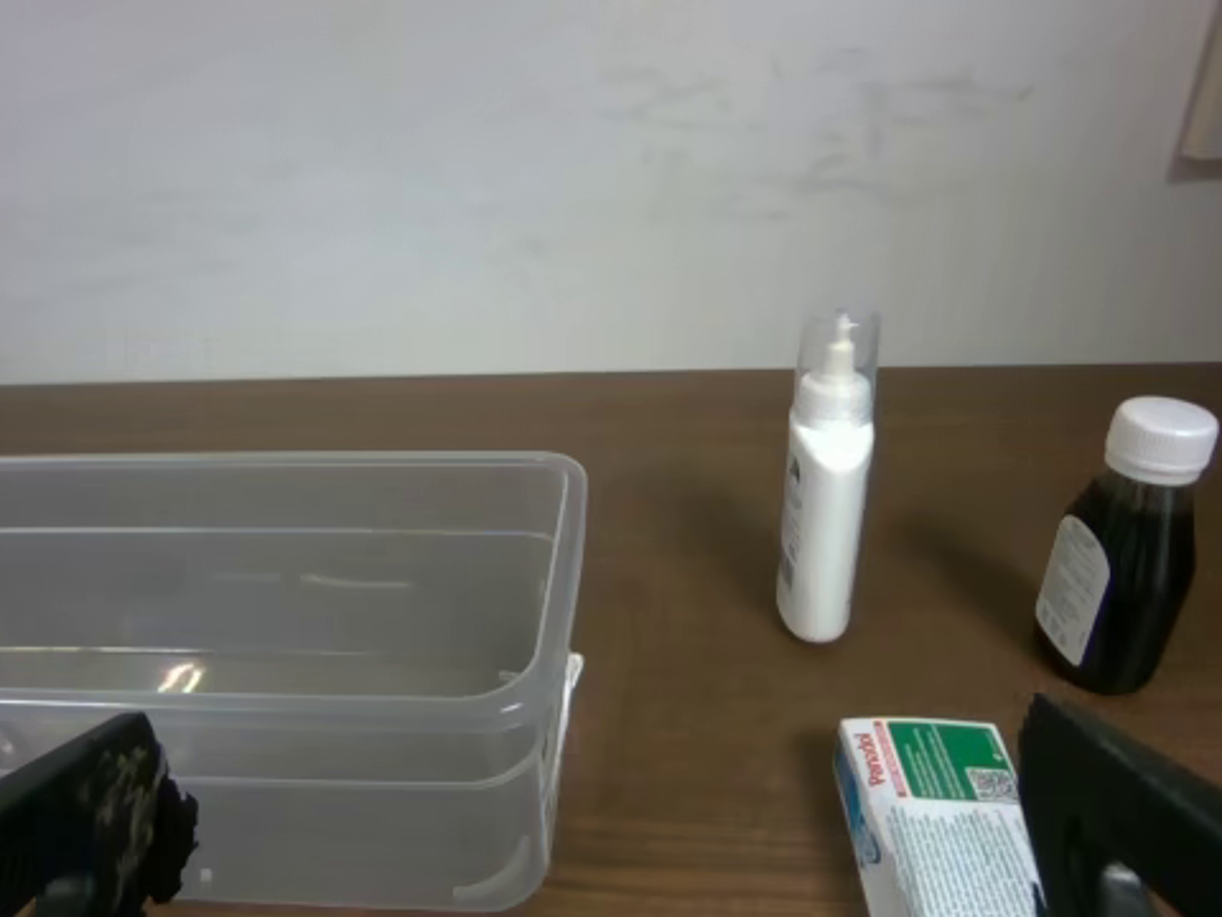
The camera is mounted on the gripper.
Filling the blank in 'the white cap at (1162, 431) is to the ___ of the white bottle at (833, 434)', which word makes it true, left or right?
=> Right.
If the white bottle at (833, 434) were nudged toward the picture's centre line, which way would it travel, left or right?
=> Left.
